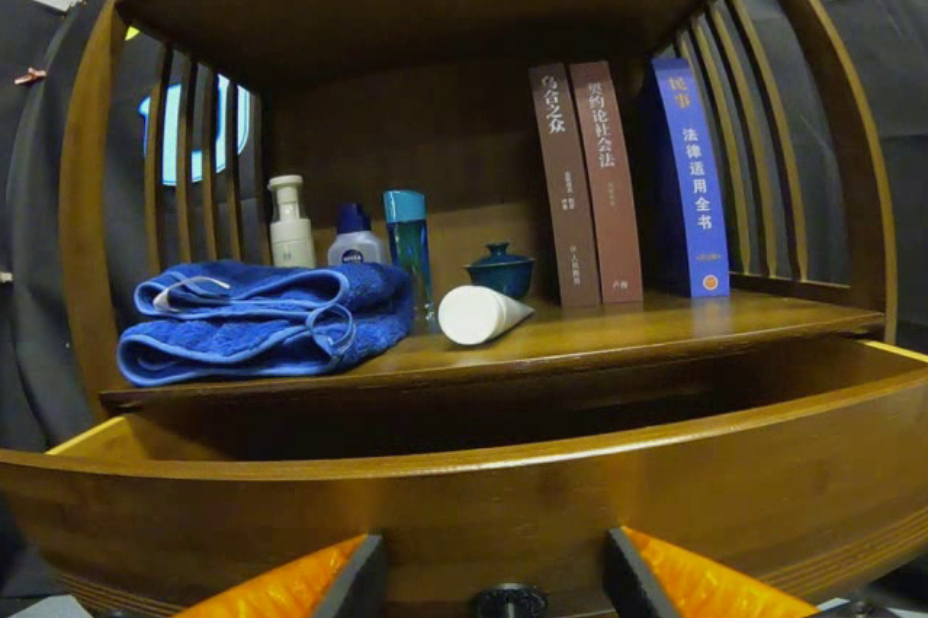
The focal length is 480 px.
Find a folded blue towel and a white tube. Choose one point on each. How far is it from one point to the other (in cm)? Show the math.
Folded blue towel: pixel (263, 319), depth ≈ 25.3 cm
White tube: pixel (481, 314), depth ≈ 27.2 cm
Offset in the image plane ≈ 12.6 cm
Depth offset = 27.2 - 25.3 = 1.9 cm
Total distance = √(offset in the image plane² + depth offset²) = √(12.6² + 1.9²) = 12.7 cm
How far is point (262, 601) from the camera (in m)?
0.09
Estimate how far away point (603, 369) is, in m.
0.24
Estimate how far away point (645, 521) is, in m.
0.14
